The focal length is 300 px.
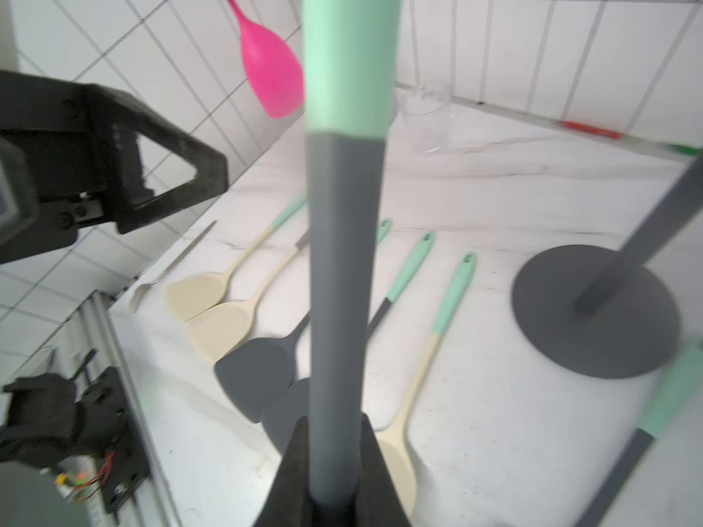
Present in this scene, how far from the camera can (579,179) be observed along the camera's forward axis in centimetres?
40.6

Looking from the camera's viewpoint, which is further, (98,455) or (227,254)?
(227,254)

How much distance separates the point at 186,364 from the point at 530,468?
1.500 feet

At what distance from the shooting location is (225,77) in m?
0.591

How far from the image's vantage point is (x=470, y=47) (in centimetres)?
49.3

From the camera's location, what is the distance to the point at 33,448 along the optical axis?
0.298 meters

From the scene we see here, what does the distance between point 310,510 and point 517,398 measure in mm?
319

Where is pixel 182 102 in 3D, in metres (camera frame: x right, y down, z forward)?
(-0.334, -0.296, 0.556)

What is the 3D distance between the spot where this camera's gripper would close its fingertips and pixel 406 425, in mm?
271

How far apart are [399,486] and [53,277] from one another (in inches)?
27.16

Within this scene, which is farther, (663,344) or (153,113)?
(663,344)

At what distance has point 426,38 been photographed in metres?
0.531

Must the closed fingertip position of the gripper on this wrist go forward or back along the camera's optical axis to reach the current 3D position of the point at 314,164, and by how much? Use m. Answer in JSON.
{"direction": "back", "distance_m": 0.052}

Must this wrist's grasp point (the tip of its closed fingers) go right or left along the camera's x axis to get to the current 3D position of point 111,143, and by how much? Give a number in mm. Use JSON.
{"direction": "left", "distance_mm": 112}

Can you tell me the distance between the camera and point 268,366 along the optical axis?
0.387 metres

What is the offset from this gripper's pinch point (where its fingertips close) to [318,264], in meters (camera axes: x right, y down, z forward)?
(0.001, -0.050, -0.046)

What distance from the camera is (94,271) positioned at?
575mm

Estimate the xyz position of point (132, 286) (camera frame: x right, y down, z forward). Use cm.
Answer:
(-44.8, 4.3, 57.0)

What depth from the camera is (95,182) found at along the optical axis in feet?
0.470

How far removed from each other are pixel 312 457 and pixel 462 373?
12.39 inches

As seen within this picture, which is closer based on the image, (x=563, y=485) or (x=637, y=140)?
(x=563, y=485)

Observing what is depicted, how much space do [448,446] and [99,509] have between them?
466mm

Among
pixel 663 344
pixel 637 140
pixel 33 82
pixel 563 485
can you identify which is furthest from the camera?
pixel 637 140

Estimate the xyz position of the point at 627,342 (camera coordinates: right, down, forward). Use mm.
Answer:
(271, 72, 312)

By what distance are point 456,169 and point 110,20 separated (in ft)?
1.921

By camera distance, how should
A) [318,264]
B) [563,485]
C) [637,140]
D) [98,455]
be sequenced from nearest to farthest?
1. [318,264]
2. [563,485]
3. [98,455]
4. [637,140]

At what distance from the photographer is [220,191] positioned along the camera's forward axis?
0.432ft
